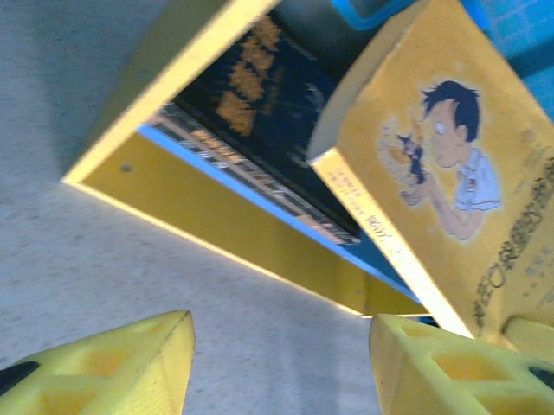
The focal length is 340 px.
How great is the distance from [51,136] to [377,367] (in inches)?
13.23

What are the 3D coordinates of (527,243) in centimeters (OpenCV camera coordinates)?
(16.7, 2.4, 22.2)

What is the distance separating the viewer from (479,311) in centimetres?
20.1

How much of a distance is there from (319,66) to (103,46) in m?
0.236

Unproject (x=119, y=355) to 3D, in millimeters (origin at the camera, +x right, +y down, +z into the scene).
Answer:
(-33, 31, 70)

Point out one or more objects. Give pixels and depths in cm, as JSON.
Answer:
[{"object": "black book", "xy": [251, 104], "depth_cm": 24.9}]

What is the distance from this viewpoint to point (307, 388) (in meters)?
0.458

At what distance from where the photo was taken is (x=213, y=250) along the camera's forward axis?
40.2 cm

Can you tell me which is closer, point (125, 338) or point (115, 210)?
point (125, 338)

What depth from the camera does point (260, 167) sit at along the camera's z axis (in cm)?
24.5

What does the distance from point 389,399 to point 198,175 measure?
35.3 centimetres

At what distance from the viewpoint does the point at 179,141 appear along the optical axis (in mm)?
227

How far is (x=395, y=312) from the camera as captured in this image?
55.7 cm

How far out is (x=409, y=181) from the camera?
16.8 cm

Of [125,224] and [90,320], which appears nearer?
[90,320]

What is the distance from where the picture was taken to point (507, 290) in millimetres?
213

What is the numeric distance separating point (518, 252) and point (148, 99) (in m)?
0.251

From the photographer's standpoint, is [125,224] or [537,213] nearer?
[537,213]
